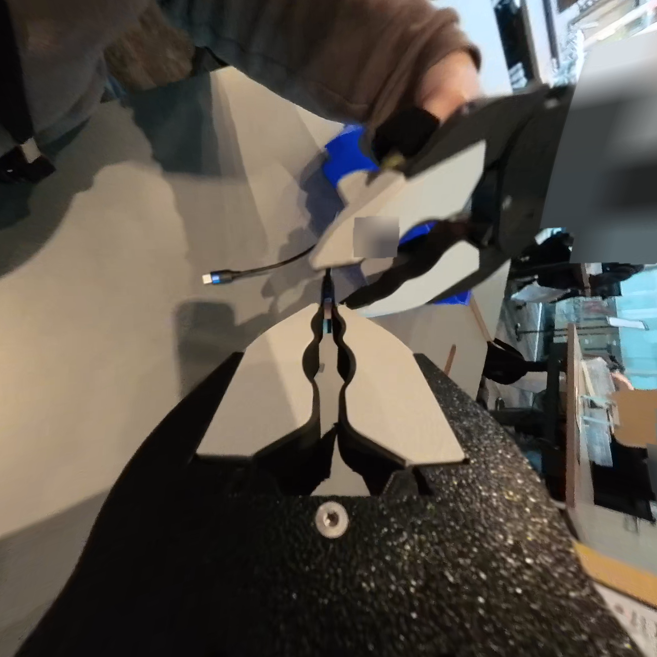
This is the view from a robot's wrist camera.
<question>Looking at this photo, is point (464, 498) or point (553, 48) farther from where the picture was taken?</question>
<answer>Of the pair point (464, 498) and point (553, 48), the one farther out is point (553, 48).</answer>
<question>Of the two, point (473, 371) and point (73, 132), which is closest to the camera?</question>
<answer>Weighing point (473, 371) against point (73, 132) for camera distance, the nearer is point (73, 132).</answer>
<question>Which has the larger depth value, point (436, 520) or point (542, 290)?</question>
<answer>Of point (436, 520) and point (542, 290), the one sitting further away is point (542, 290).</answer>
<question>For this image, determine the depth of point (441, 398).</question>
<answer>The distance from the camera to point (441, 398) comes out to 3.1 inches.</answer>
<question>how far away is point (436, 520) from point (73, 132)</question>
<answer>A string stretched from point (73, 132) to point (436, 520) would measure 12.3 inches.</answer>
